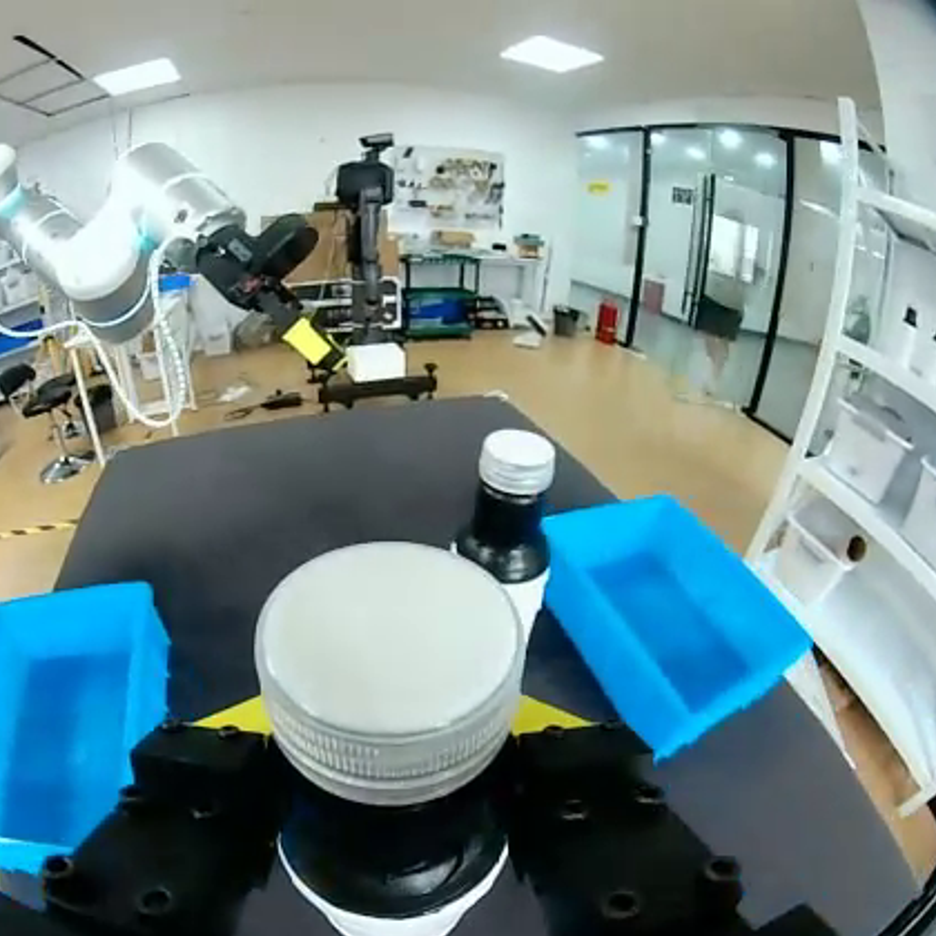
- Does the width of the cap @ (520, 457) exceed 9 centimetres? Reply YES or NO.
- NO
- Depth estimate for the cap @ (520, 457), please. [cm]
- The distance between the lens and the cap @ (520, 457) is 23.8 centimetres.
